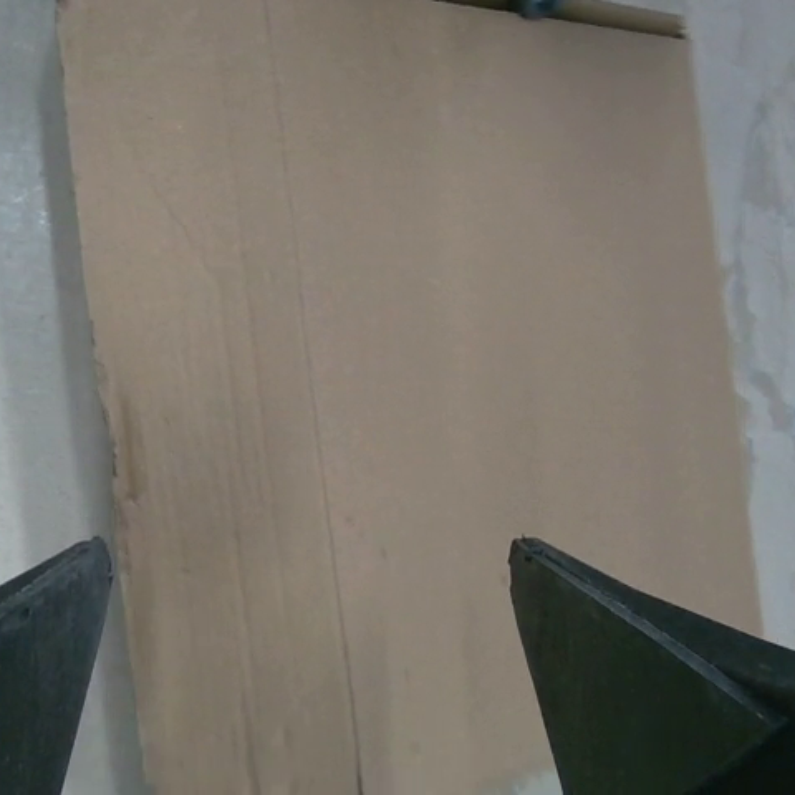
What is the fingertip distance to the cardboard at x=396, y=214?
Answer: Roughly 0.117 meters
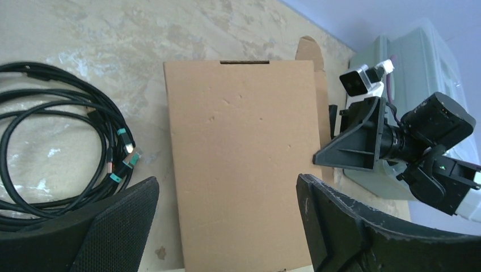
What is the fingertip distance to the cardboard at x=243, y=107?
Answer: Roughly 0.142 meters
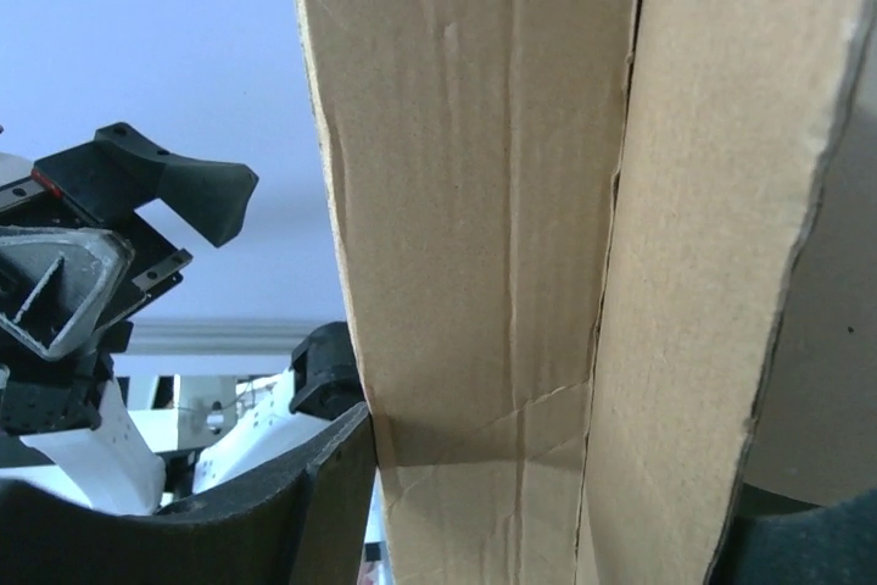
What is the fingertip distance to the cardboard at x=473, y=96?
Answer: Roughly 0.083 meters
